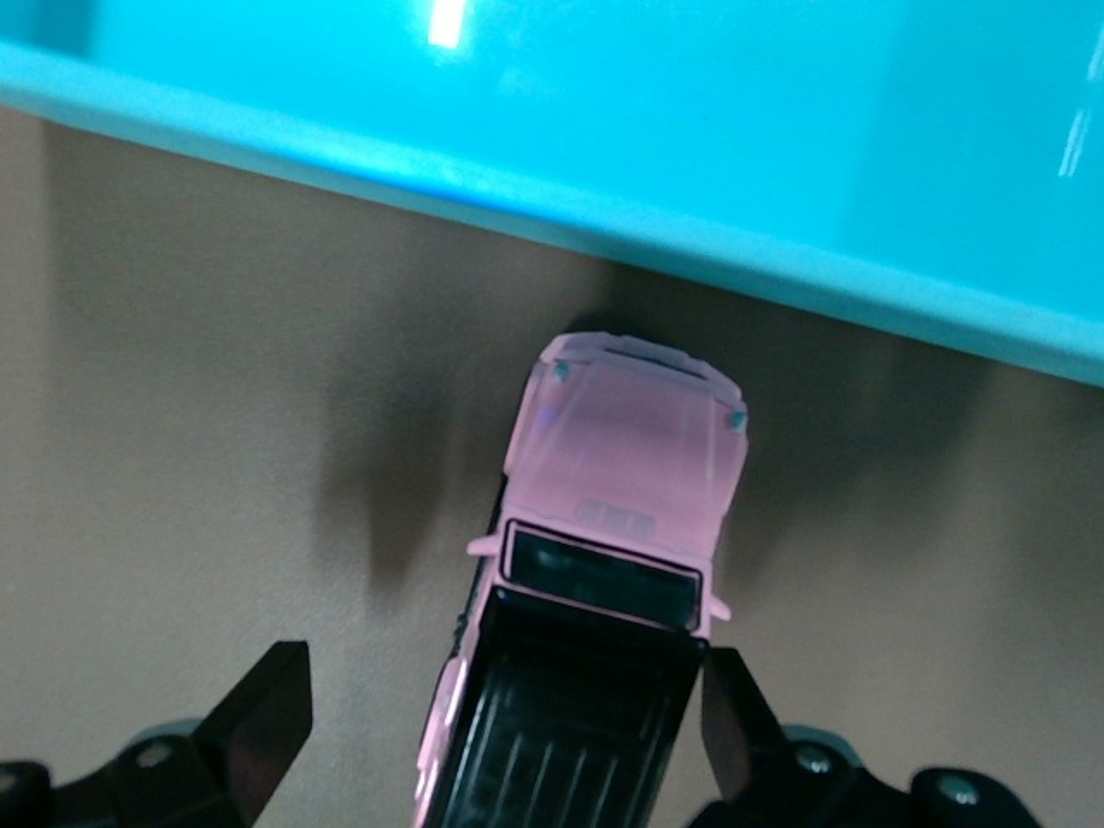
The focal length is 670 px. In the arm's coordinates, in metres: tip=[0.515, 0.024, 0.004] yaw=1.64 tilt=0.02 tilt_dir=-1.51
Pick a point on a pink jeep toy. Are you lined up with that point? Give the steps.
Pink jeep toy: at (564, 682)
Spot straight below the gripper: (512, 659)
Offset right in the picture: about 0.013 m
Offset up in the picture: about 0.014 m, after correcting for the viewing angle (in raw pixels, the point is below the landing spot)
Picture right, in the arm's axes = (cos(yaw), sin(yaw)) = (cos(1.64), sin(1.64)) = (-0.069, 0.998)
Picture up, in the arm's axes = (-sin(yaw), cos(yaw)) = (-0.998, -0.069)
Move = offset right * picture right + offset up * picture up = 0.013 * (-0.069, 0.998) + 0.014 * (-0.998, -0.069) = (-0.015, 0.012) m
Target = tip + move = (0.515, 0.024) + (-0.015, 0.012) = (0.500, 0.036) m
Length of the move = sqrt((-0.015)^2 + 0.012^2) = 0.019 m
Lined up (within 0.02 m)? 0.019 < 0.02, so yes
